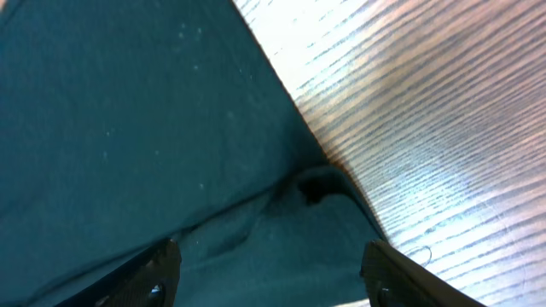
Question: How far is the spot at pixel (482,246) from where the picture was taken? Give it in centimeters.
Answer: 18.2 cm

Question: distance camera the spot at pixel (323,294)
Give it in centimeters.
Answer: 22.2 cm

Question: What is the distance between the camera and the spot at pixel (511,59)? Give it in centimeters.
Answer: 14.5 cm

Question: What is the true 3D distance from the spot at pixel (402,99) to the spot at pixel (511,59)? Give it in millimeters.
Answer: 55 mm

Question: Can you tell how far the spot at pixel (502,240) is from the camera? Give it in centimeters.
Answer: 17.7 cm

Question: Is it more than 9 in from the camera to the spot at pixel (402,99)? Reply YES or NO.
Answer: NO

